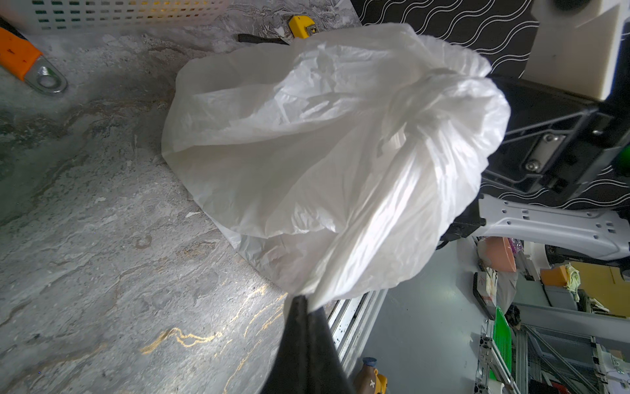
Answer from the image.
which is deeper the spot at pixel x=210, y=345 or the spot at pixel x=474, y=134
the spot at pixel x=210, y=345
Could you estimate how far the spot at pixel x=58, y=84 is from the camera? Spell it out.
two hundred four millimetres
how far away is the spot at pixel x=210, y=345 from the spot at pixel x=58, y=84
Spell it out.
two hundred eighty-four millimetres
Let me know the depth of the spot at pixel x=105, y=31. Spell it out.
two hundred thirty-six millimetres
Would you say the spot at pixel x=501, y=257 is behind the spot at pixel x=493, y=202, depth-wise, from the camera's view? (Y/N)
Y
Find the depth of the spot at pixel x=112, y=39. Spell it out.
two hundred thirty-nine millimetres
